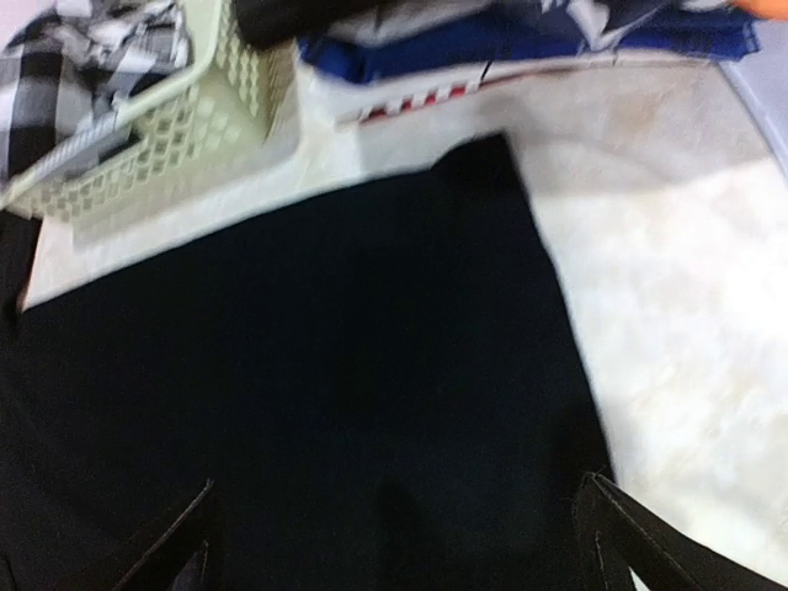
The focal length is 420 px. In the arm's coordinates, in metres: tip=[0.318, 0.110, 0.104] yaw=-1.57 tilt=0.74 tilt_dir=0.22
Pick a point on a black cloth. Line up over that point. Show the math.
Black cloth: pixel (357, 357)
Going straight down, the gripper lands at: (439, 464)
Offset right in the image: about -0.038 m
Offset up in the image: about 0.052 m
Image right, in the arm's axes = (cos(yaw), sin(yaw)) = (cos(-1.57), sin(-1.57)) = (0.001, -1.000)
Image up, in the arm's axes = (-sin(yaw), cos(yaw)) = (1.000, 0.001)
Move = offset right * image right + offset up * image up = -0.038 * (0.001, -1.000) + 0.052 * (1.000, 0.001) = (0.052, 0.038) m
New position = tip + move = (0.318, 0.110) + (0.052, 0.038) = (0.370, 0.148) m
Length of the move = sqrt(0.052^2 + 0.038^2) = 0.064 m
Lined up before the move (within 0.02 m)? 0.064 >= 0.02, so no
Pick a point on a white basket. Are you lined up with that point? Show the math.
White basket: pixel (214, 123)
Going straight down, the gripper lands at: (439, 464)
Offset right in the image: about -0.117 m
Offset up in the image: about 0.183 m
Image right, in the arm's axes = (cos(yaw), sin(yaw)) = (cos(-1.57), sin(-1.57)) = (0.001, -1.000)
Image up, in the arm's axes = (-sin(yaw), cos(yaw)) = (1.000, 0.001)
Move = offset right * image right + offset up * image up = -0.117 * (0.001, -1.000) + 0.183 * (1.000, 0.001) = (0.183, 0.117) m
New position = tip + move = (0.318, 0.110) + (0.183, 0.117) = (0.501, 0.227) m
Length of the move = sqrt(0.183^2 + 0.117^2) = 0.217 m
Lined up (within 0.02 m)? 0.217 >= 0.02, so no
